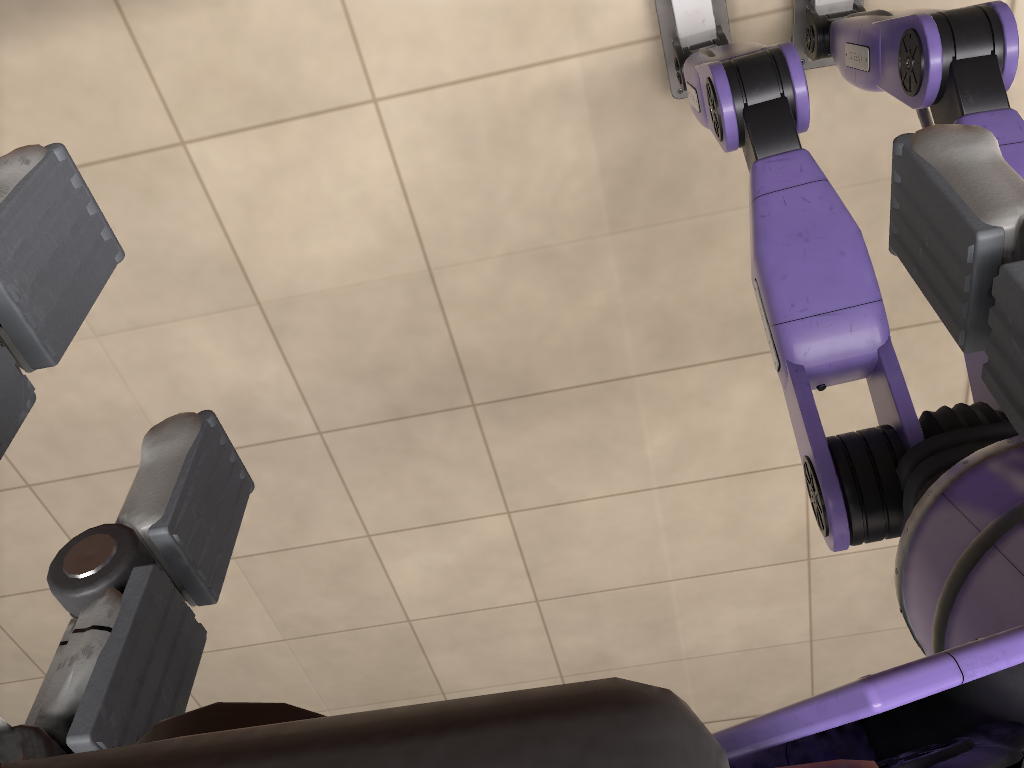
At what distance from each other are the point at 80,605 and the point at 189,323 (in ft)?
5.504

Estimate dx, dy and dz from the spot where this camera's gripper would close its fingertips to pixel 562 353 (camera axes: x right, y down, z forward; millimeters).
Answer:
(95, -41, 1642)

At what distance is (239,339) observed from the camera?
175.8 centimetres

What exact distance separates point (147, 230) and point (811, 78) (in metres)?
1.111

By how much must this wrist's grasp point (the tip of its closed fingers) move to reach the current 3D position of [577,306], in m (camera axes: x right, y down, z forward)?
(0.119, -0.125, 1.574)

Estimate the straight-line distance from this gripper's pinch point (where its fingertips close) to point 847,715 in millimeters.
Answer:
297

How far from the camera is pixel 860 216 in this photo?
1.621 metres

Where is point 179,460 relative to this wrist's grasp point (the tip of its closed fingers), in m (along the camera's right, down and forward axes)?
(-0.058, 0.030, 0.010)

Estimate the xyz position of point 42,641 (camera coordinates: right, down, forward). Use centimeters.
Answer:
(-115.4, 63.3, 232.9)

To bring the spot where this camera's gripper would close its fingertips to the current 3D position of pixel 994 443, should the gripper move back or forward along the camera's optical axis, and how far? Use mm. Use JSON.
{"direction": "forward", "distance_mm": 554}

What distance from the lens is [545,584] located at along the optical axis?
223.1 centimetres

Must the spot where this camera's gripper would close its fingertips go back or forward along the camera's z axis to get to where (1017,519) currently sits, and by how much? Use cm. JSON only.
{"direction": "forward", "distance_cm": 45.1}

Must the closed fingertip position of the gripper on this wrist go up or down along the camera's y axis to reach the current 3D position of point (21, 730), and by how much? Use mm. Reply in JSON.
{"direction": "down", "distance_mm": 63}

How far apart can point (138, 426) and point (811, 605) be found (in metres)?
1.596

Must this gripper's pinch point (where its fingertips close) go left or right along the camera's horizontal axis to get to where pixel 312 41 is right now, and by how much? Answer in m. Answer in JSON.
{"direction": "left", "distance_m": 0.298}

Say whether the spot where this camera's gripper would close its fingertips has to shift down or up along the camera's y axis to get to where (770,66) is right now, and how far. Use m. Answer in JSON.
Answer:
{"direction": "up", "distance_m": 0.301}

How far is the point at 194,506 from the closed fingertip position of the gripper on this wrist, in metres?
0.066

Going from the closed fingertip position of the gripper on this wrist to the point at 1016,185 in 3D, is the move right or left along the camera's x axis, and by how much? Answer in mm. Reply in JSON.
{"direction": "right", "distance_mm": 67}

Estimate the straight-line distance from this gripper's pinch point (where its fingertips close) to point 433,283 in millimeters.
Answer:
1550

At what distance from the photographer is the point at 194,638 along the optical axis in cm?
15.4
